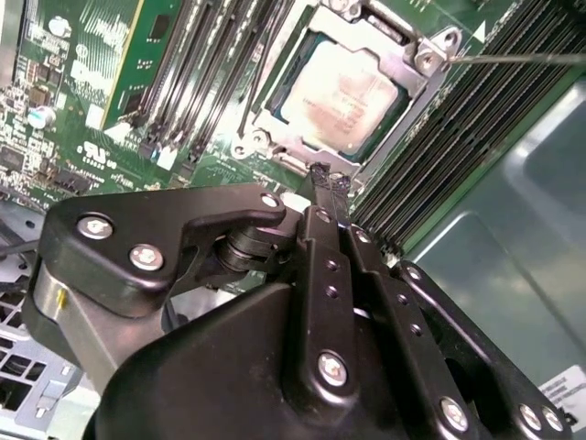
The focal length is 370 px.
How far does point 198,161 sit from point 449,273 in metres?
0.143

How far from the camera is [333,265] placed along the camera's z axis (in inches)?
3.71

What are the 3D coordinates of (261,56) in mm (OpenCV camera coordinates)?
(-13, -71, 160)

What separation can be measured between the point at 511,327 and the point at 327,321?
0.111 m

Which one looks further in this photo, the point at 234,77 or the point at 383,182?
the point at 383,182

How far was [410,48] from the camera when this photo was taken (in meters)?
0.156

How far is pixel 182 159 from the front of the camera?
0.173 metres

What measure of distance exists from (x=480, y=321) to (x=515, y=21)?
13.0 cm

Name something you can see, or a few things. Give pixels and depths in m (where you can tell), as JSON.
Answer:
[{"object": "silvery cpu cover", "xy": [405, 67], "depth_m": 0.158}, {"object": "thin wire locking lever", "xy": [522, 57]}]

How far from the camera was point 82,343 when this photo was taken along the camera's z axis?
6.8 cm

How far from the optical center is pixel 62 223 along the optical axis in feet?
0.225

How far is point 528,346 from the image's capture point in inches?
5.34

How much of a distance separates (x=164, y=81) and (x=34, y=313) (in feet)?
0.390

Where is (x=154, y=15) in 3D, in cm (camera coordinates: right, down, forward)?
(-5.0, -7.5, 13.2)

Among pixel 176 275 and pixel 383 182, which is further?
pixel 383 182

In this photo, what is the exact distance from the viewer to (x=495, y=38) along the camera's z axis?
15.6 cm

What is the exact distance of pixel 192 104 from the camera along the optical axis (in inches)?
6.72

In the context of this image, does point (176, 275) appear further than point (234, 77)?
No
